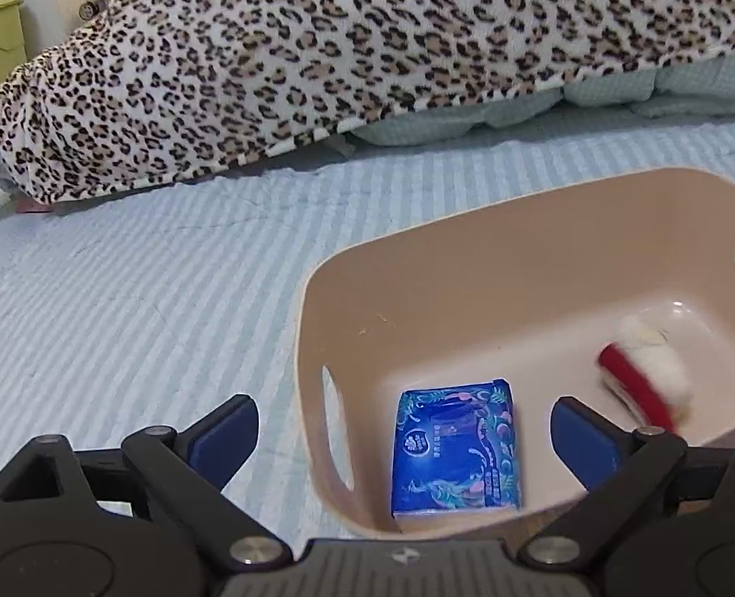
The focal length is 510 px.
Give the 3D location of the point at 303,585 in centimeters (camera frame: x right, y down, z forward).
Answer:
(-0.9, 3.6, 5.6)

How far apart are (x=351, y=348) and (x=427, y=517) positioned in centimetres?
11.8

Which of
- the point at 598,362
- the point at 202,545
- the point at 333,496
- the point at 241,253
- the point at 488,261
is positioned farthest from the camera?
the point at 241,253

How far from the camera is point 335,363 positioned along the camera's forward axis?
0.30 meters

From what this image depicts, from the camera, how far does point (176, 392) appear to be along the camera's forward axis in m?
0.39

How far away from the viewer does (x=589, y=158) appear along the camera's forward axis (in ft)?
1.79

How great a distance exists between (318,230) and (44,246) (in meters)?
0.47

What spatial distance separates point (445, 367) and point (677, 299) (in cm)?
19.3

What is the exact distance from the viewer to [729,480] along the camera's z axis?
6.6cm

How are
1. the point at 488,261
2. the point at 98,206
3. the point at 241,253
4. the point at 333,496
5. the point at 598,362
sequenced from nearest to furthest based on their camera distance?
the point at 333,496, the point at 598,362, the point at 488,261, the point at 241,253, the point at 98,206

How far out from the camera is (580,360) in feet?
1.09

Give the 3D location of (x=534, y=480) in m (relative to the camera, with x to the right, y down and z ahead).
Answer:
(0.095, 0.107, 0.270)

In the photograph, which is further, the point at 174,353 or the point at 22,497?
the point at 174,353

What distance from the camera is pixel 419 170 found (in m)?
0.60

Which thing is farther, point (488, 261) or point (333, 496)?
point (488, 261)

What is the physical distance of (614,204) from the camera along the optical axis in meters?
0.32

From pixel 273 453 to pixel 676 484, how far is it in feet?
0.94

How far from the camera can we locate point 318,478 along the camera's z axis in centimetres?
18.3

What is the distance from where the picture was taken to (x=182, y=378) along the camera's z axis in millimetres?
397

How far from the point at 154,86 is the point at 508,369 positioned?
0.61 meters

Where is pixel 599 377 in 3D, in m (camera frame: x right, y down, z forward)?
(0.158, 0.055, 0.317)

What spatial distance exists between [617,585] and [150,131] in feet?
2.48

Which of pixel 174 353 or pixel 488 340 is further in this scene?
pixel 174 353
